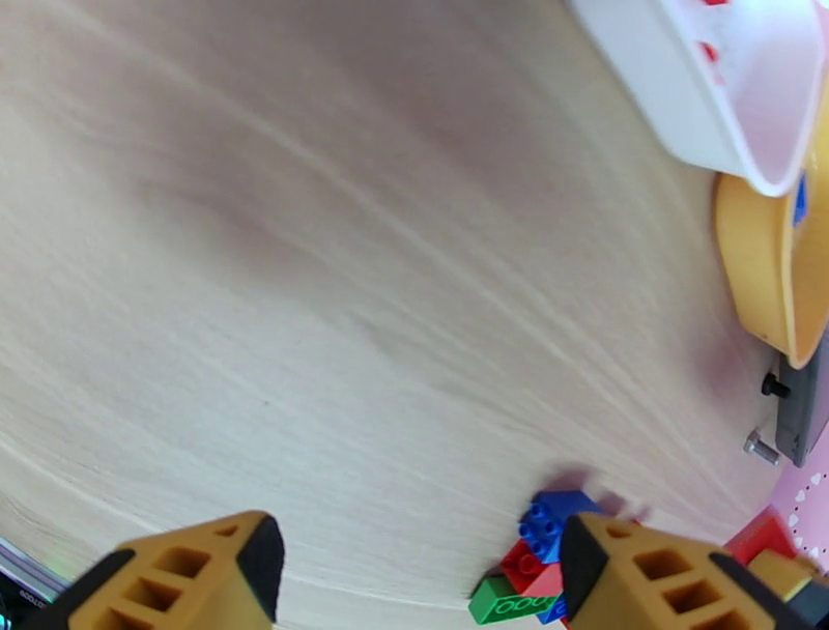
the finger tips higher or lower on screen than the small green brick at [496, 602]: higher
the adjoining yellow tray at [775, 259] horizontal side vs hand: right
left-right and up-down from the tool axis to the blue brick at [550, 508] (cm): right: 7.3 and down: 11.0
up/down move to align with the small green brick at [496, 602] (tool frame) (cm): down: 18.4
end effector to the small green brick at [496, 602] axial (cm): 6.8
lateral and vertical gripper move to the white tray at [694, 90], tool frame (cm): right: 10.4 and up: 10.9
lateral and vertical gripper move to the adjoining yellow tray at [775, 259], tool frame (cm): right: 19.0 and up: 3.8
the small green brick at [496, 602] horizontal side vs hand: right
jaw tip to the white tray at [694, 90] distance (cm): 17.5
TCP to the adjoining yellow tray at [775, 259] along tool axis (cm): 10.6
